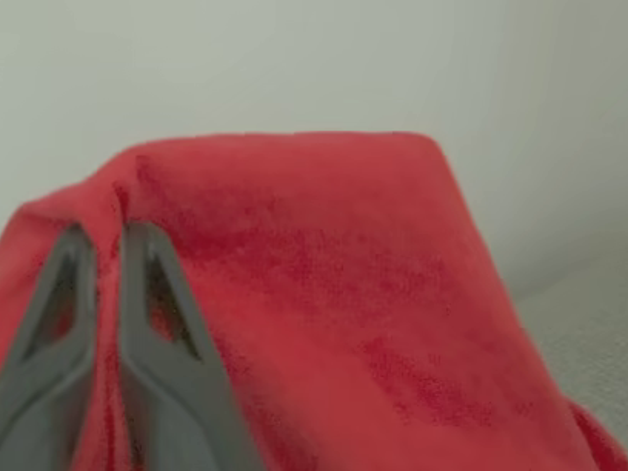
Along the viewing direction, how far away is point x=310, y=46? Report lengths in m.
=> 0.473 meters
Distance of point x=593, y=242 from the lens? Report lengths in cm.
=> 71.6 centimeters
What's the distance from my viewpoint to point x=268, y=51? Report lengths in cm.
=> 45.6 centimeters
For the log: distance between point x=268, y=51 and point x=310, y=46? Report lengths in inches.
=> 1.2 inches
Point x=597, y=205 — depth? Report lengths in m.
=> 0.701 meters
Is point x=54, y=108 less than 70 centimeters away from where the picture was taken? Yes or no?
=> yes
